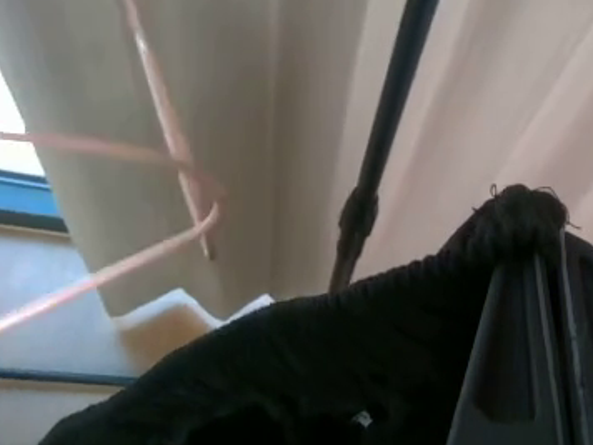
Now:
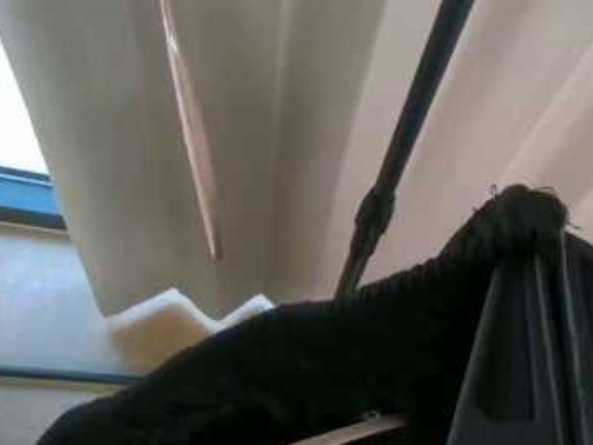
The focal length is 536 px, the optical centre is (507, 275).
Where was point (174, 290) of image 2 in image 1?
[179, 291]
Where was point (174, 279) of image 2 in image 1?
[179, 279]
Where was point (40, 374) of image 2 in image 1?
[49, 375]
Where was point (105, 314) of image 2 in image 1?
[112, 315]
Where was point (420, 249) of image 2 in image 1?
[422, 247]
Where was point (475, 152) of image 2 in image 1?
[472, 149]
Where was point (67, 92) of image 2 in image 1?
[60, 96]
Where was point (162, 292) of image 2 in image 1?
[168, 292]
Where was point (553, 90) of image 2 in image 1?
[549, 85]
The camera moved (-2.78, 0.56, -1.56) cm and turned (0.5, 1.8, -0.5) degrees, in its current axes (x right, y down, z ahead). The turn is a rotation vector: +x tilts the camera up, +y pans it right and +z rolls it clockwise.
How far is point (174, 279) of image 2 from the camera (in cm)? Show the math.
In image 1: (179, 279)
Lens distortion: small
Corrected for the turn = (179, 279) rotated by (-0.5, -1.8, 0.5) degrees = (155, 281)
Shift in x = 155 - 174 = -19 px
Pixels from centre = 155 - 507 = -352 px
Depth = (focal length · move right - pixels from centre · move ahead) / shift = (536 · (-2.78) - (-352) · (-1.56)) / (-19) = (-1490.08 - 549.12) / (-19) = -2039.2 / (-19) = 107.3 cm
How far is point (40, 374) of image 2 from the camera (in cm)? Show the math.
In image 1: (49, 375)
Lens distortion: too large to triangulate
Depth by eye ≈ 98.0 cm
